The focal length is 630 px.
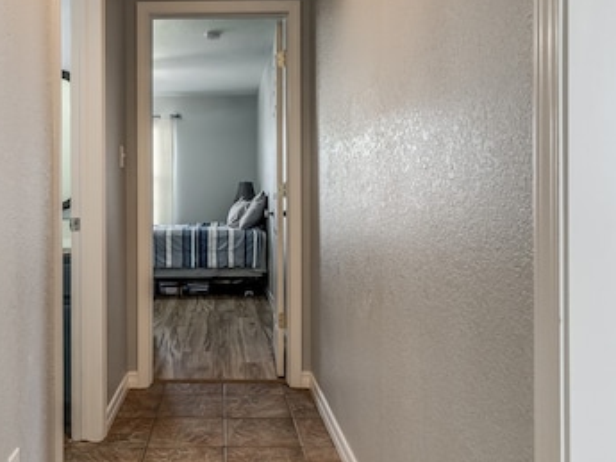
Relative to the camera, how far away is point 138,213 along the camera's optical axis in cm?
336

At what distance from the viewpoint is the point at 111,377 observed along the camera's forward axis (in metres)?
3.00

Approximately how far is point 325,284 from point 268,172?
3.92 meters

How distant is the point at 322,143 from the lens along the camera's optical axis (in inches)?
120

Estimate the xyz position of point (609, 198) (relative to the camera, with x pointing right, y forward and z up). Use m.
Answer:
(0.41, 0.96, 0.05)

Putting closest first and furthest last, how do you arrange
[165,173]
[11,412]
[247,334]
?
[11,412], [247,334], [165,173]

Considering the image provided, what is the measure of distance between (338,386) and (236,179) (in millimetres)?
6427

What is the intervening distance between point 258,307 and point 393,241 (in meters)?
4.17

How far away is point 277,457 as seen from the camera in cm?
261

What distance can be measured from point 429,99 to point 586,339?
741mm

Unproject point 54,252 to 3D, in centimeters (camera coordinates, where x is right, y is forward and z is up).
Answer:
(-79, 190, -7)

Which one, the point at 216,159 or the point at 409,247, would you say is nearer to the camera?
the point at 409,247

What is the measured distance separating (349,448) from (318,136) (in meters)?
1.45

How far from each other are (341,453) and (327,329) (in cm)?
56

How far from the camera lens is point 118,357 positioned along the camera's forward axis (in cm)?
316

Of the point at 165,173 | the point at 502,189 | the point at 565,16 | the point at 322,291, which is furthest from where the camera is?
the point at 165,173

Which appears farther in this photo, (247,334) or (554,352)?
(247,334)

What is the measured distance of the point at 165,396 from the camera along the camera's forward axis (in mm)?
3269

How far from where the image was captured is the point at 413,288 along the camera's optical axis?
5.61 feet

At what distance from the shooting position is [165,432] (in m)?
2.79

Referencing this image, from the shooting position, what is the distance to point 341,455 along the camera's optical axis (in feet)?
8.60

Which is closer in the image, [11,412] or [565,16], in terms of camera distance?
[565,16]

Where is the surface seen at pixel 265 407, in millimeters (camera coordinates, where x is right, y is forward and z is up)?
(-222, 3172, -853)
